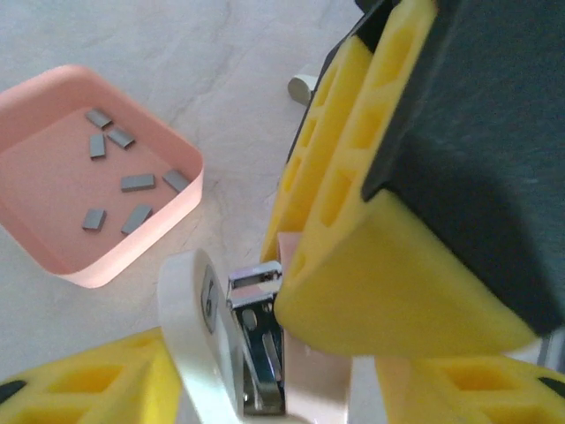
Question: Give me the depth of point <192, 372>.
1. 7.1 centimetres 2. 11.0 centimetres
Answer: 1

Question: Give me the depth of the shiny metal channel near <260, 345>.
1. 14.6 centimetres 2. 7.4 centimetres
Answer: 2

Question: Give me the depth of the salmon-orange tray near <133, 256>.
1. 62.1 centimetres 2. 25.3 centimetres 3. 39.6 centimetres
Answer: 2

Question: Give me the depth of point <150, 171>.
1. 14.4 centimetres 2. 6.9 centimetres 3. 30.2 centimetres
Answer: 3

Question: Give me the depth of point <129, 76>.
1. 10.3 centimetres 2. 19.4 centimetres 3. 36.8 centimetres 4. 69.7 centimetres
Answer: 3

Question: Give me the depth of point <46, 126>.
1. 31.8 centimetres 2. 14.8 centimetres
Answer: 1

